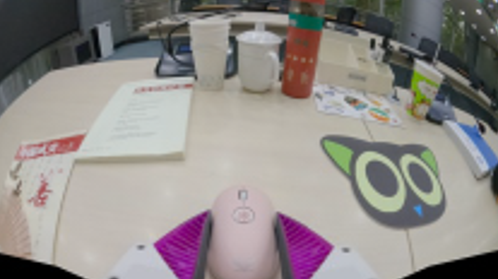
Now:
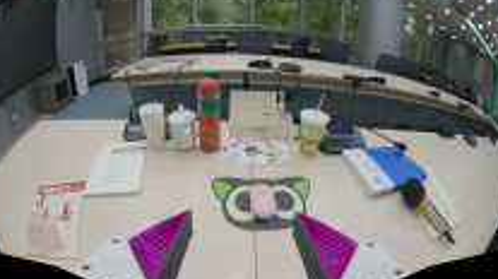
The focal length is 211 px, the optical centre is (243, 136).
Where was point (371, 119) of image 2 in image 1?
hidden
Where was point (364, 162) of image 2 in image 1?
[464, 138]
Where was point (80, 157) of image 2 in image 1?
[86, 102]
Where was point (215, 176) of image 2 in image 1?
[322, 133]
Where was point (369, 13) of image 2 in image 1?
out of view
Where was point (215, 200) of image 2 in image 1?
[336, 175]
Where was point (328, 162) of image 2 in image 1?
[435, 131]
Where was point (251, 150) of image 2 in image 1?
[353, 102]
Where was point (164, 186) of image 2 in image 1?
[234, 145]
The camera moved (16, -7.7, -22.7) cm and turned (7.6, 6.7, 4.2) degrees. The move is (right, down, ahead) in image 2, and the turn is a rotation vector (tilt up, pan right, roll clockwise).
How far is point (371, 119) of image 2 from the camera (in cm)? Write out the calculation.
In image 1: hidden, so can't triangulate
Depth by eye ~ 221.7 cm
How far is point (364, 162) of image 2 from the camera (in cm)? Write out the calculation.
In image 1: (464, 138)
Lens distortion: too large to triangulate
Depth by eye ~ 58.2 cm
